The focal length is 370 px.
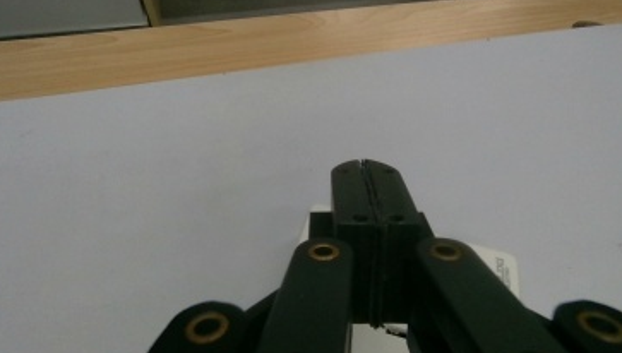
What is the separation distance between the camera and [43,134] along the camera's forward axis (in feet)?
0.659

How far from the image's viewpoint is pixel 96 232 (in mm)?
169

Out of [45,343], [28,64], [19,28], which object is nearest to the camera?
[45,343]

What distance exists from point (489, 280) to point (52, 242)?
6.93 inches

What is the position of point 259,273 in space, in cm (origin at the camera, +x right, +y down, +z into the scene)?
(-2.2, 4.1, 16.1)

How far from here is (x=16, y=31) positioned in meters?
1.143

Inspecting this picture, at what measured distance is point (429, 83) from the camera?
0.245 metres

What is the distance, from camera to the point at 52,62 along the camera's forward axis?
26.9cm

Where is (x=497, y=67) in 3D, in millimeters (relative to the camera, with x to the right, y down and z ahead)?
(134, -78, 259)

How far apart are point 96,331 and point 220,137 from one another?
106 millimetres

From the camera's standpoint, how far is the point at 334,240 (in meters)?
0.077

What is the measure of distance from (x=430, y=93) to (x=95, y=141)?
199 millimetres

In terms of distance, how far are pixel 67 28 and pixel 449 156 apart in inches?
53.35

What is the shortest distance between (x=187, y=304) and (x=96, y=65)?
20.4 centimetres

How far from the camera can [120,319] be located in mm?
147

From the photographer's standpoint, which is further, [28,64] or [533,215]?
[28,64]

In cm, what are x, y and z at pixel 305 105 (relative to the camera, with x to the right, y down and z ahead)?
(-0.3, -4.3, 22.6)

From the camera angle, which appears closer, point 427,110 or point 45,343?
point 45,343

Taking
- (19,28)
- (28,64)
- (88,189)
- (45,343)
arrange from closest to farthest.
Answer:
(45,343), (88,189), (28,64), (19,28)

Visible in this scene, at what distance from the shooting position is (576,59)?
0.271 meters

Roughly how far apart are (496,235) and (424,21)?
22.6 cm

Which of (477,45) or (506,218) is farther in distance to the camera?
(477,45)

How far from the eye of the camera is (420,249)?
0.074 meters
